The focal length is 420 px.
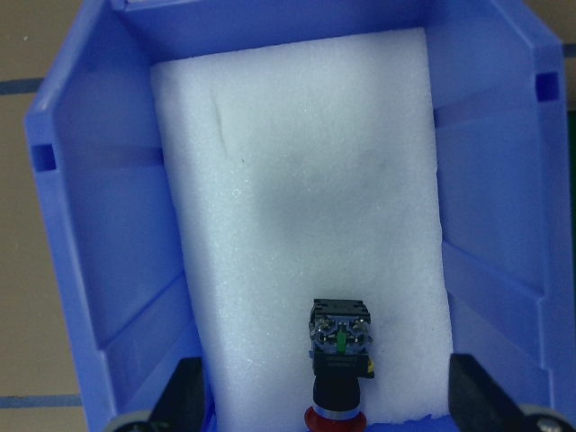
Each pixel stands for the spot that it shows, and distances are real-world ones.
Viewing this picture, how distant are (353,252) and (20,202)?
24.3 centimetres

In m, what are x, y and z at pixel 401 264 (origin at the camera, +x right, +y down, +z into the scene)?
(0.072, 0.030, 0.270)

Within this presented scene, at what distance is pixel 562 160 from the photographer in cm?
15.4

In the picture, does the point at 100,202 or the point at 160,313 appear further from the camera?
the point at 160,313

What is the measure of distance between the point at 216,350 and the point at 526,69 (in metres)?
0.235

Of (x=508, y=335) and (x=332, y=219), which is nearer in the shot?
(x=508, y=335)

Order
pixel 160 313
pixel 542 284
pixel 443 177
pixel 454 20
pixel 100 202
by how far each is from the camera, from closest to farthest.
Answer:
pixel 542 284 < pixel 100 202 < pixel 454 20 < pixel 160 313 < pixel 443 177

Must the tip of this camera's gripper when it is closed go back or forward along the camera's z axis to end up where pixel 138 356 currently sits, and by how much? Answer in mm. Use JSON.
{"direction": "forward", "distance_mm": 41}

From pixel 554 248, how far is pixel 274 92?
0.574 ft

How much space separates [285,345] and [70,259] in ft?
0.514

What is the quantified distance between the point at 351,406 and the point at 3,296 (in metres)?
0.267

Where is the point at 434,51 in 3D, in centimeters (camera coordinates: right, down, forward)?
(8.4, -9.7, 24.4)

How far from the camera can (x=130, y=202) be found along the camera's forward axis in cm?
21.7

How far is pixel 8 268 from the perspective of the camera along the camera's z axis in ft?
1.022

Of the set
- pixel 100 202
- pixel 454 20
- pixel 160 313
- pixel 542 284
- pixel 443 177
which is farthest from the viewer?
pixel 443 177

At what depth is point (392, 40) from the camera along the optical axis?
0.255 m

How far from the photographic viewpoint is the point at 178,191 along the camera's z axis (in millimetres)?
268

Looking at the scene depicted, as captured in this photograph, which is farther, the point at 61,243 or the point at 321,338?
the point at 321,338

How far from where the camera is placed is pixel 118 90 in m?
0.219

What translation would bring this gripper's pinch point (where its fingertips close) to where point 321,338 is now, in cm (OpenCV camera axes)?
(0.6, 1.5, 9.0)

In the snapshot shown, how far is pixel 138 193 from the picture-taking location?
228 millimetres

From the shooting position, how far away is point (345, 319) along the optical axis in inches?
9.78

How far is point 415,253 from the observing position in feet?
0.882

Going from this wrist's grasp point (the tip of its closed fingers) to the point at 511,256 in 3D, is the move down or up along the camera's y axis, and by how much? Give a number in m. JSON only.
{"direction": "up", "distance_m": 0.041}

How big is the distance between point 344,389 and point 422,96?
0.608ft

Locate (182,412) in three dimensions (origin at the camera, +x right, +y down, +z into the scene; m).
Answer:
(-0.031, 0.056, 0.120)

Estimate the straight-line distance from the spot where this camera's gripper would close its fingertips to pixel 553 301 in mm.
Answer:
93
